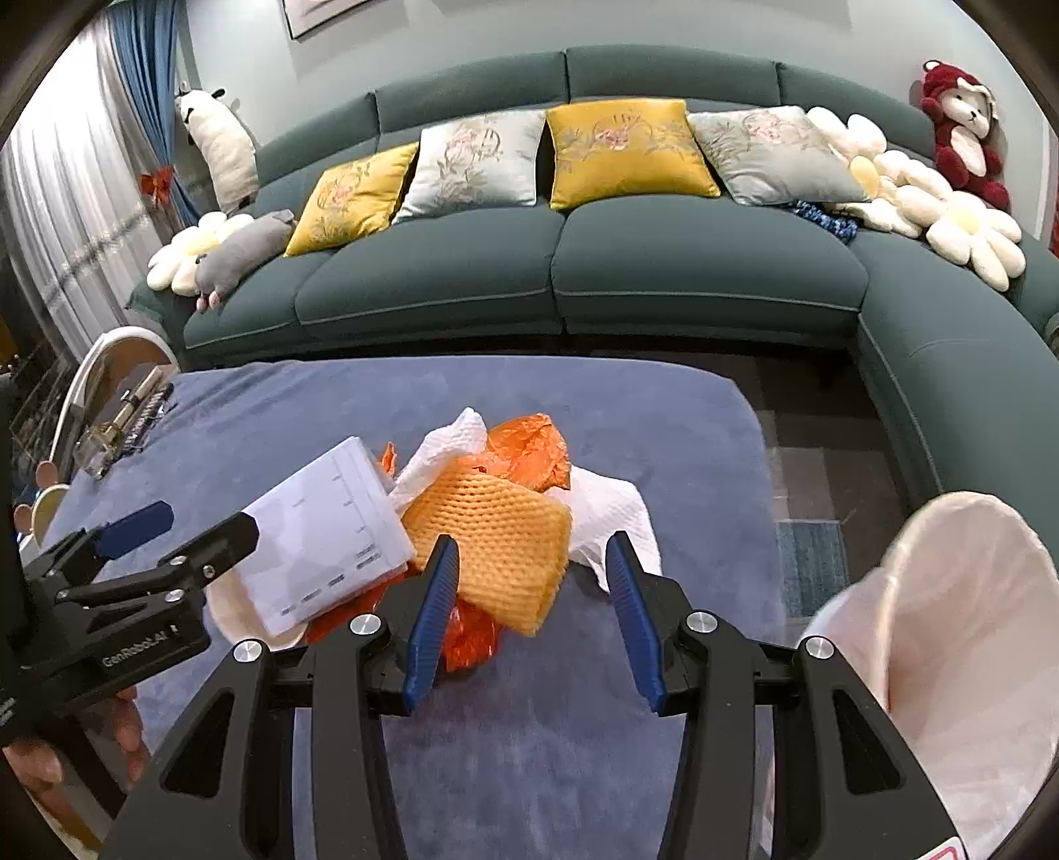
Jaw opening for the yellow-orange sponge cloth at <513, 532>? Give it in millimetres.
64 mm

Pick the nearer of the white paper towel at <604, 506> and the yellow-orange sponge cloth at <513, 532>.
the yellow-orange sponge cloth

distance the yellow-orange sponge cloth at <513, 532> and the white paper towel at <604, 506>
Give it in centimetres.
10.0 cm

